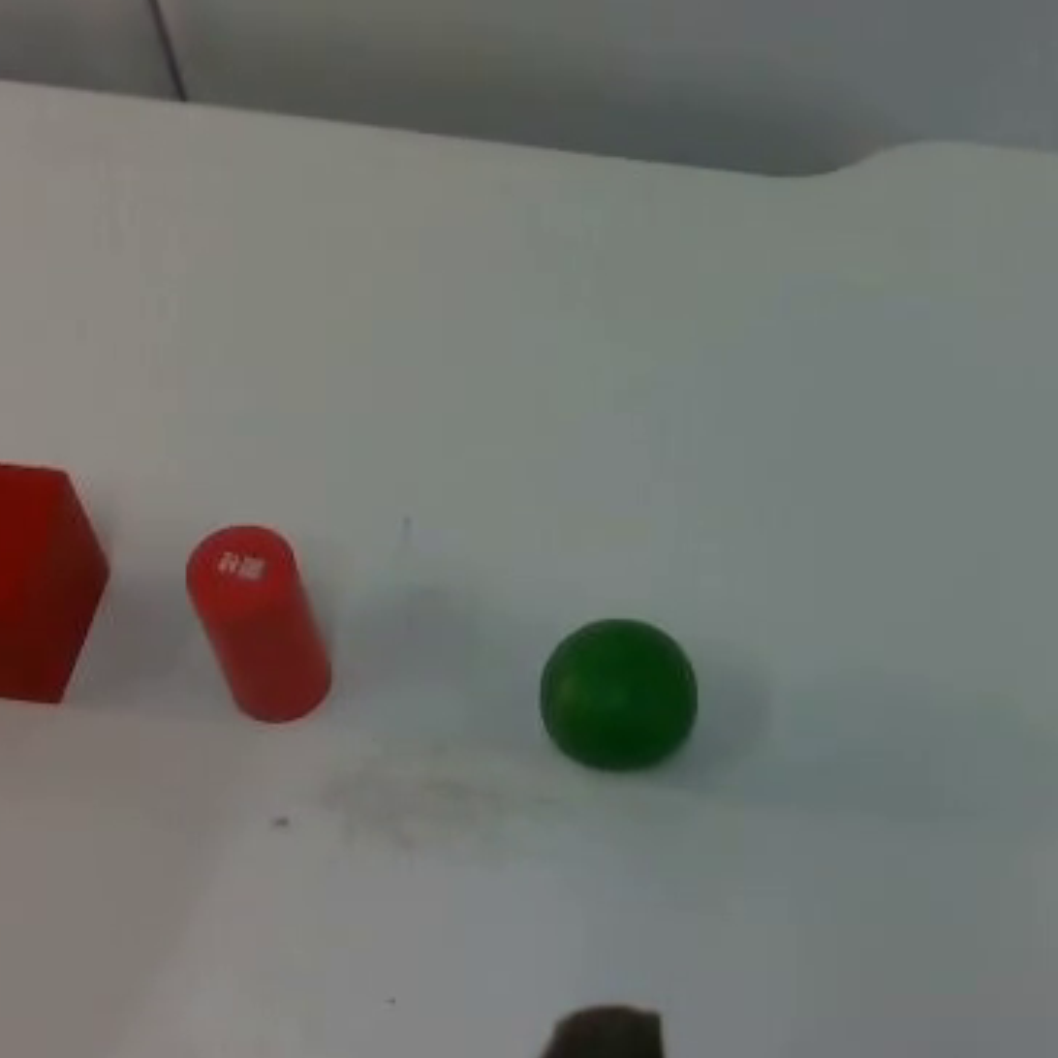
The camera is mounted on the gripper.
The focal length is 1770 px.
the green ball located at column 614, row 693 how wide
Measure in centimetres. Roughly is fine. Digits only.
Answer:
4
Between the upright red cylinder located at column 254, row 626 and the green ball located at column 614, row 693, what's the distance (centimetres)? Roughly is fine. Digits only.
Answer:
10
